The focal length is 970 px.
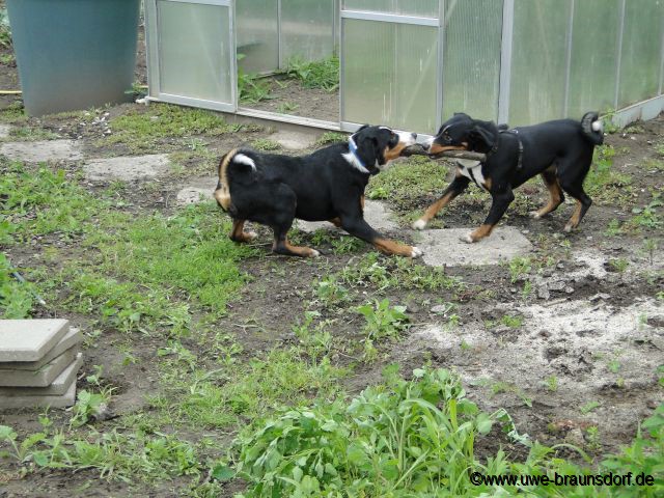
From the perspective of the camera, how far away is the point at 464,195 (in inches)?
358

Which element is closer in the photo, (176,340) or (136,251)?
(176,340)

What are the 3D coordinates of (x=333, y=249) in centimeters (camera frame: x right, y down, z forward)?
(1, 0, 792)

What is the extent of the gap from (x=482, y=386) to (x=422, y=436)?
0.96m

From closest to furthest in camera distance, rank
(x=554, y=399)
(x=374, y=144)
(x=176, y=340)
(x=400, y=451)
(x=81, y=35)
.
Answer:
(x=400, y=451) < (x=554, y=399) < (x=176, y=340) < (x=374, y=144) < (x=81, y=35)

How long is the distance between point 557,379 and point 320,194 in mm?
2827

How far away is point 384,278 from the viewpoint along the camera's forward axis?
23.5 ft

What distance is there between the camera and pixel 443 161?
9.91 m

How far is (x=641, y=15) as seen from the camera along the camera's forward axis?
11.2m

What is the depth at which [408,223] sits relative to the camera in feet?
27.7

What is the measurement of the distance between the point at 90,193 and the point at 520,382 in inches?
202

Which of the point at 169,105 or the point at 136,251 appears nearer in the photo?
the point at 136,251

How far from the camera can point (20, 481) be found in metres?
4.72

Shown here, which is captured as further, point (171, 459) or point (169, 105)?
point (169, 105)

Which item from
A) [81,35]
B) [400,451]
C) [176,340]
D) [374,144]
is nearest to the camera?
[400,451]

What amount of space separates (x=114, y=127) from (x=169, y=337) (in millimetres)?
5700

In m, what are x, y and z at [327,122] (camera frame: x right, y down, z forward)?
(-0.05, -1.42, 10.95)

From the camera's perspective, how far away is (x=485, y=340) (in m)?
6.14

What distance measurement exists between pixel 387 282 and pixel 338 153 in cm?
132

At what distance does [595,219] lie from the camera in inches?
333

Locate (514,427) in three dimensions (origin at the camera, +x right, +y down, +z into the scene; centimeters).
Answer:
(93, 91, 495)

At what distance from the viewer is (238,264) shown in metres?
7.66

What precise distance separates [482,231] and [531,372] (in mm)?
2477
